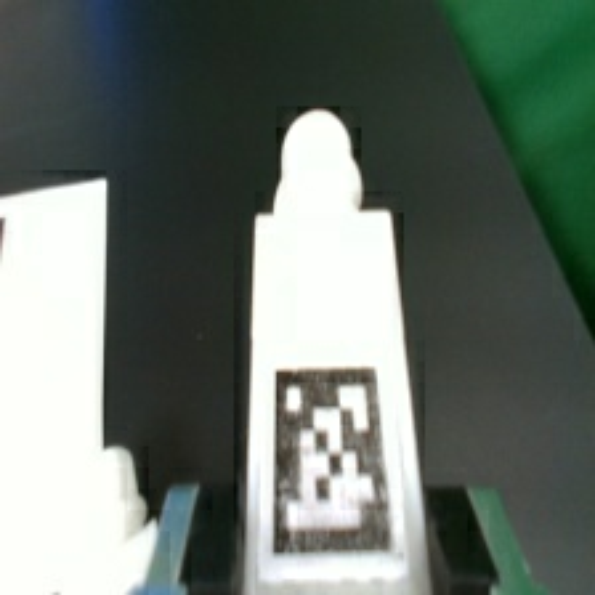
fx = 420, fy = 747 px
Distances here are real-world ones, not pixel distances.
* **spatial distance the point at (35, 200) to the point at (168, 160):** 2.7 inches
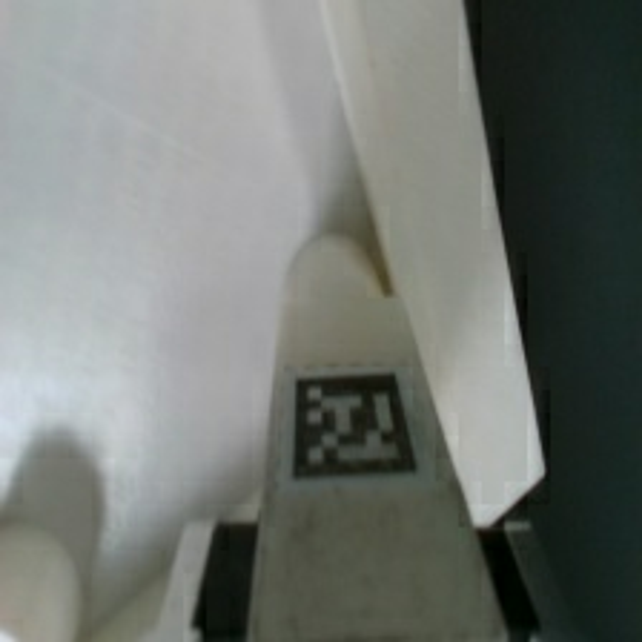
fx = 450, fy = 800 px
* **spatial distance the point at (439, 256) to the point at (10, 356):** 5.1 inches
